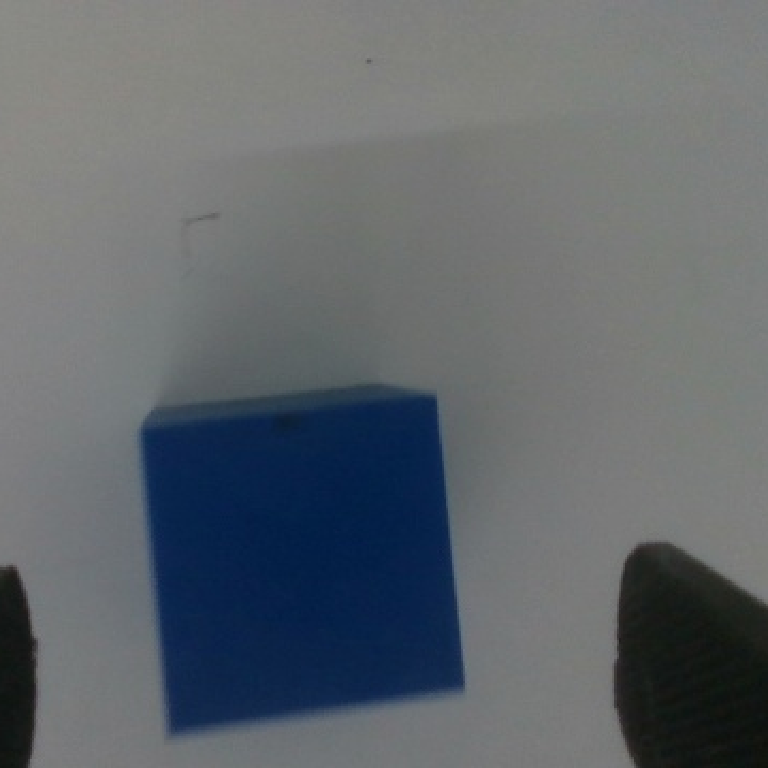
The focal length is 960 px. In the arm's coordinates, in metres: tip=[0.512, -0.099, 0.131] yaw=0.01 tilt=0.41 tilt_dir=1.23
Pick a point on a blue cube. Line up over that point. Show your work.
Blue cube: at (293, 478)
Spot straight below the gripper: (286, 570)
Error right in the image ~ 0.001 m
Error up in the image ~ 0.016 m
Image right, in the arm's axes = (cos(yaw), sin(yaw)) = (cos(0.01), sin(0.01)) = (1.000, 0.010)
Image up, in the arm's axes = (-sin(yaw), cos(yaw)) = (-0.010, 1.000)
Move = error right * image right + error up * image up = 0.001 * (1.000, 0.010) + 0.016 * (-0.010, 1.000) = (0.001, 0.016) m
Goal = tip + move = (0.512, -0.099) + (0.001, 0.016) = (0.513, -0.083) m
Distance to move = sqrt(0.001**2 + 0.016**2) = 0.016 m
Lined up already (within 0.02 m)? 0.016 < 0.02, so yes
